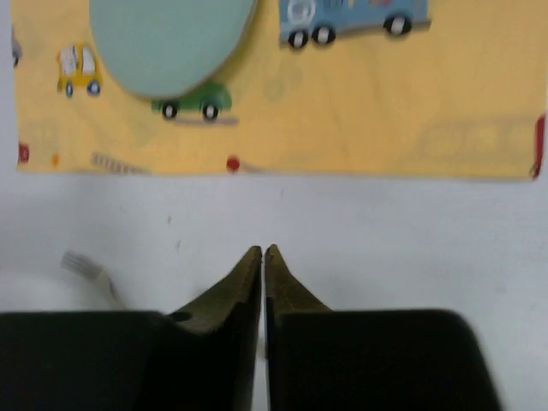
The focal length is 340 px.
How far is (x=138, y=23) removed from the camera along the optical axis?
1.088 ft

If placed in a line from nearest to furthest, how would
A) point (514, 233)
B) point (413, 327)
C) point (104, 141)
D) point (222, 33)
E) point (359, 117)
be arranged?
point (413, 327) → point (514, 233) → point (359, 117) → point (222, 33) → point (104, 141)

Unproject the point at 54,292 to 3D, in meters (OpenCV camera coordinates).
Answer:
(-0.285, 0.109, 0.432)

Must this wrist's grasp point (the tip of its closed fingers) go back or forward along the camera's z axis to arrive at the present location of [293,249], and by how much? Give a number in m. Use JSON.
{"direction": "forward", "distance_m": 0.139}

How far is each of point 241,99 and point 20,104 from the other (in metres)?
0.331

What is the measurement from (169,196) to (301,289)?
275 millimetres

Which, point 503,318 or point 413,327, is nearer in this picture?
point 413,327

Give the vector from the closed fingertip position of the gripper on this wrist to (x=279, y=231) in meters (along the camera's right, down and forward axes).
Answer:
(0.009, 0.001, 0.143)

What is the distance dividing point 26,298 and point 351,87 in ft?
1.633

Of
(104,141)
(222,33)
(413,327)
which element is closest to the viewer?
(413,327)

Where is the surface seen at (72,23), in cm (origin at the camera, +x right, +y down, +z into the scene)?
(-23.0, -20.9, 37.9)

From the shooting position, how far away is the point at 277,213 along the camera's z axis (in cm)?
29.1

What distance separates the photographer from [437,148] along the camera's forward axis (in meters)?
0.235

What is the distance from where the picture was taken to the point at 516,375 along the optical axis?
0.226 metres

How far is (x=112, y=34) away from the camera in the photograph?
13.38 inches

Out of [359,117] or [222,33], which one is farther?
[222,33]

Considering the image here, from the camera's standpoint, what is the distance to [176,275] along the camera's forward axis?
34.4 cm

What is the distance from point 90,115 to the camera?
1.240 ft

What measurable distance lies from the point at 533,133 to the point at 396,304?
5.78 inches

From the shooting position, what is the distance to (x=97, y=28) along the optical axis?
0.343 metres

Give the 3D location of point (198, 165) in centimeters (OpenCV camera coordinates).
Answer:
(-7.4, -4.0, 32.2)

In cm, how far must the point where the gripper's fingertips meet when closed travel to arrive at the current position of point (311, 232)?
13.5

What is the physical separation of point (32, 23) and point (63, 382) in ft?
1.733

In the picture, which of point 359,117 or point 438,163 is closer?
point 438,163

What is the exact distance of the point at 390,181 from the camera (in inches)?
9.87

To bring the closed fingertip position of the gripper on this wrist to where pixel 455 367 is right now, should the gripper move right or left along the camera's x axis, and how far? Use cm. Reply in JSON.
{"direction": "right", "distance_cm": 2.1}

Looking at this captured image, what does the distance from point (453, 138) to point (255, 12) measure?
0.189 m
